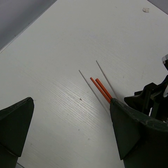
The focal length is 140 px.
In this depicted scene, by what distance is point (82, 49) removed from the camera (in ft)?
1.38

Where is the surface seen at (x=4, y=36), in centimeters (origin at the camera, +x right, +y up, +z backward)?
(-24.0, 14.5, -40.0)

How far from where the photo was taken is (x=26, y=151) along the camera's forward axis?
1.014ft

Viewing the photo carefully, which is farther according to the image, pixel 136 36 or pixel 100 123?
pixel 136 36

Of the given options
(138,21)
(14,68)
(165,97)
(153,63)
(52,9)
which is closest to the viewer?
(165,97)

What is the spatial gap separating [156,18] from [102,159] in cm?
52.5

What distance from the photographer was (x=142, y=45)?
478mm

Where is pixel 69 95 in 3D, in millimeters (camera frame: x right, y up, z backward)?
(-40, -32, -371)

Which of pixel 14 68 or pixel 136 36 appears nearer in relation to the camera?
pixel 14 68

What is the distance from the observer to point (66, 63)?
39.7 centimetres

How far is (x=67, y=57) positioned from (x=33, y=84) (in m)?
0.12

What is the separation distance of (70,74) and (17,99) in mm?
156

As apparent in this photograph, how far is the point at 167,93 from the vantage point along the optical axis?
239mm

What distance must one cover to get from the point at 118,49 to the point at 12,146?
1.377 feet

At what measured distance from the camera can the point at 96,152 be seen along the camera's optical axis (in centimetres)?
34.6

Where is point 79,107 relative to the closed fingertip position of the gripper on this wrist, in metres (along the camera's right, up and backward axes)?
(0.002, -0.046, -0.219)

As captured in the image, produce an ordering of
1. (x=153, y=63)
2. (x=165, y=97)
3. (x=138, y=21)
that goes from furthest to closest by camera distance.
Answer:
(x=138, y=21) → (x=153, y=63) → (x=165, y=97)

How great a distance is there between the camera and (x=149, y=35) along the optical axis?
49.9cm

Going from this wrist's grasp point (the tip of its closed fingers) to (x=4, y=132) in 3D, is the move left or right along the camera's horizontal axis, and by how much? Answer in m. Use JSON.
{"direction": "left", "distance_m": 0.039}

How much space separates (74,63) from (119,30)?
0.676 feet

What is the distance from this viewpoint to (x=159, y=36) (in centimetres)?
50.9

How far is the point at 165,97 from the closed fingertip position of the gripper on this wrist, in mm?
182

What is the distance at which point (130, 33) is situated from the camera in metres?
0.48

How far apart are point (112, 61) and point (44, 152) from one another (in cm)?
31.5

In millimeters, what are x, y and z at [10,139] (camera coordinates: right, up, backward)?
(-54, -41, -97)

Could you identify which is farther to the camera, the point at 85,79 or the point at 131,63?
the point at 131,63

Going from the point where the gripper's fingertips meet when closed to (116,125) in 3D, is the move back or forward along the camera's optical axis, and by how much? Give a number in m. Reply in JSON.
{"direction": "back", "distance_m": 0.022}
